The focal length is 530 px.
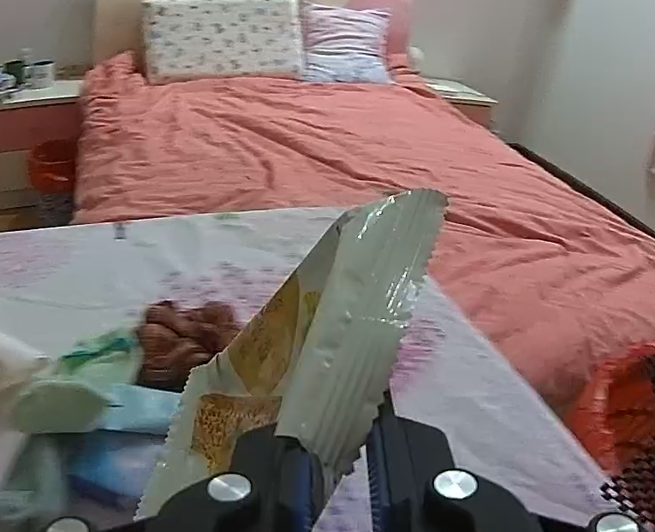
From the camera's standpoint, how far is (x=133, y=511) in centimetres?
23.9

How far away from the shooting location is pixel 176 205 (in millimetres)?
1081

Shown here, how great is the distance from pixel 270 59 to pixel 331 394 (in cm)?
212.9

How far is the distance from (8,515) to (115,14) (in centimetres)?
215.7

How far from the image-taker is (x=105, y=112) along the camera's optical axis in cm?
149.3

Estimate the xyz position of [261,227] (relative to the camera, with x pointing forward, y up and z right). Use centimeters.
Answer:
(52.7, 3.8, -6.6)

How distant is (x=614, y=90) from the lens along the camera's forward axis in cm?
253.1

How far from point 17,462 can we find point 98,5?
211.1cm

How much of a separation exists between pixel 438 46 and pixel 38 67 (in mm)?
2019

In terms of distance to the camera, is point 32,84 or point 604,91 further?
point 604,91

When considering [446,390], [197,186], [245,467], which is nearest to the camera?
[245,467]

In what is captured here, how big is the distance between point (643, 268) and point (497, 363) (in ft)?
3.219

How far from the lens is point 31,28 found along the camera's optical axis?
5.928ft

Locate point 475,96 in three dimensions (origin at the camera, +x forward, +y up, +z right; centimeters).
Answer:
(257.0, 88.6, 76.9)

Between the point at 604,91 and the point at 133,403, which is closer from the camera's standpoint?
the point at 133,403

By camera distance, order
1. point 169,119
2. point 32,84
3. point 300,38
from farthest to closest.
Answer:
point 300,38, point 32,84, point 169,119

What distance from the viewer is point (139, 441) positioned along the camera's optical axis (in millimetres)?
266

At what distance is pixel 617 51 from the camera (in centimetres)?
246.2

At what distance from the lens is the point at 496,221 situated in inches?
49.02

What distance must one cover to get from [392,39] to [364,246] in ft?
8.418

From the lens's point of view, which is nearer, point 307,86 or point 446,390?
point 446,390

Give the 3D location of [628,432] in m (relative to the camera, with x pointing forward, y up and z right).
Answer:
(0.488, -0.184, 0.327)

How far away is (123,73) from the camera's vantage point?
175.4cm
